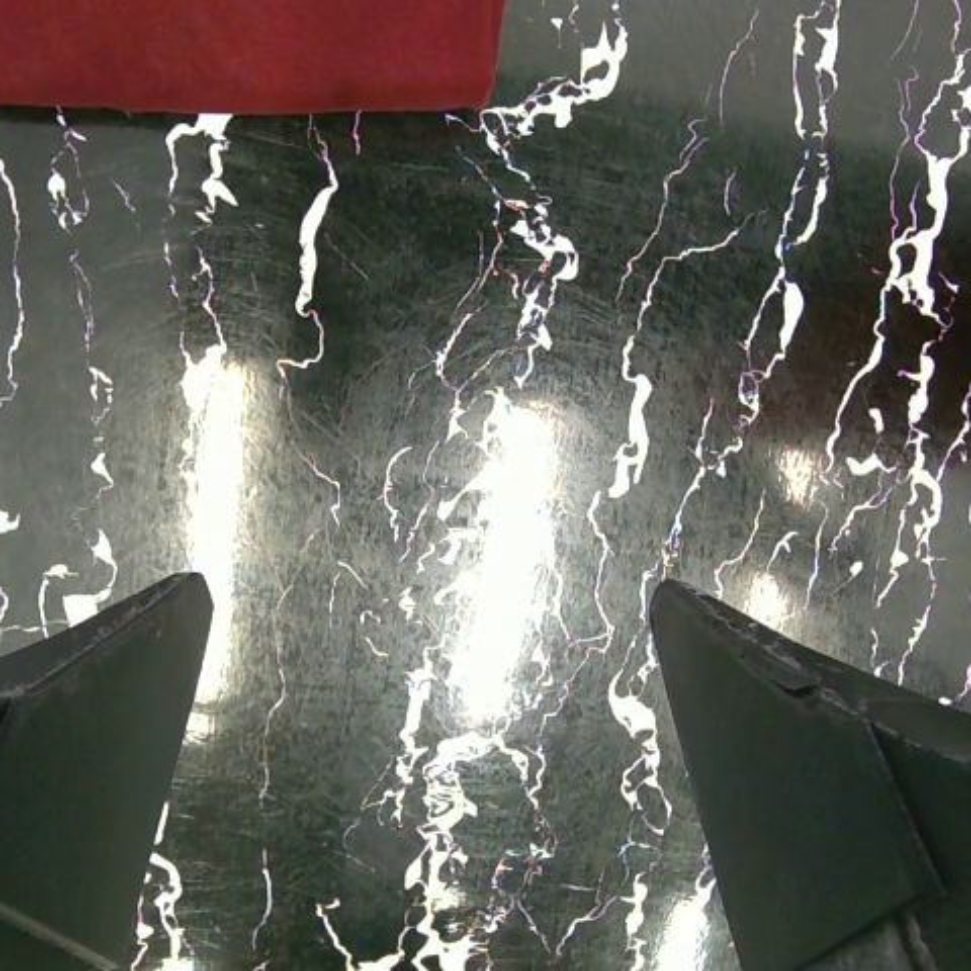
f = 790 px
Q: For alignment with the red fabric at 138,55, what lateral step should the arm take? No need to be exact.
A: 10 centimetres to the left
Q: Find the depth of the red fabric at 138,55. No need to be exact.
A: roughly 25 centimetres
